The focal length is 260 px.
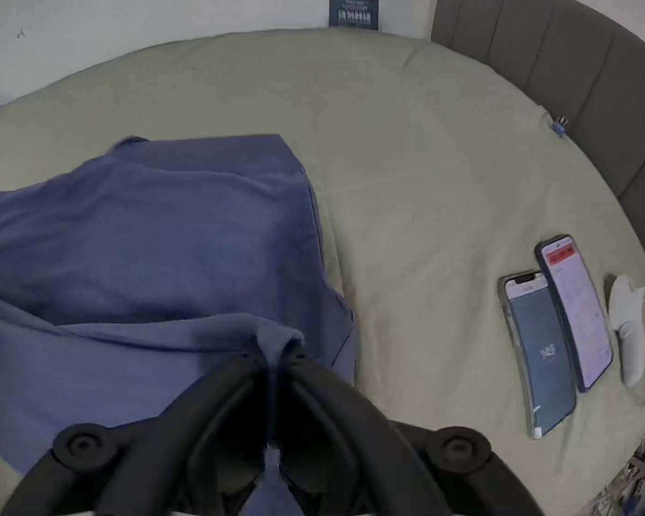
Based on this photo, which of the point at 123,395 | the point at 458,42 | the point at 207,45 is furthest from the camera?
the point at 458,42

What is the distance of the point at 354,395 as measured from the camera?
0.246 feet

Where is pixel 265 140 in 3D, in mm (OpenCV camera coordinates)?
(-50, -108, 223)

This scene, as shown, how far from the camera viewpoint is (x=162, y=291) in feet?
0.487

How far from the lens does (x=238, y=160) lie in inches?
8.02

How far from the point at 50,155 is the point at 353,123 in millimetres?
449

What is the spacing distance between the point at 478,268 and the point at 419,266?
58 millimetres

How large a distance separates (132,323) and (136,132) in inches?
10.83

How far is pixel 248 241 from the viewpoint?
172 mm

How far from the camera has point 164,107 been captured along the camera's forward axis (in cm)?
29.7

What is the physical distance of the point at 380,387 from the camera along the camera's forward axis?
157mm

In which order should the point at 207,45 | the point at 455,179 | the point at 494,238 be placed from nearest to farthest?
the point at 494,238 → the point at 455,179 → the point at 207,45

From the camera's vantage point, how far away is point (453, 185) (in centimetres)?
25.1

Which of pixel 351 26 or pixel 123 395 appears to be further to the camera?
pixel 351 26

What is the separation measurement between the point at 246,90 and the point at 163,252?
29.9cm

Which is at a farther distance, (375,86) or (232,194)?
(375,86)

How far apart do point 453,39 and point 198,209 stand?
0.866 m

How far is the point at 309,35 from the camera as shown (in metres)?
0.544

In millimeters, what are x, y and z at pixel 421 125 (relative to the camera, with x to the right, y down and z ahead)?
(134, -164, 302)

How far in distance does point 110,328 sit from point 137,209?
0.316 ft

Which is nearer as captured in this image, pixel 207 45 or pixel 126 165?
pixel 126 165

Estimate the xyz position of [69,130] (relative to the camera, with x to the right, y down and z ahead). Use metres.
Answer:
(-0.415, -0.203, 0.261)

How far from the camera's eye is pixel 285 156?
0.697 ft
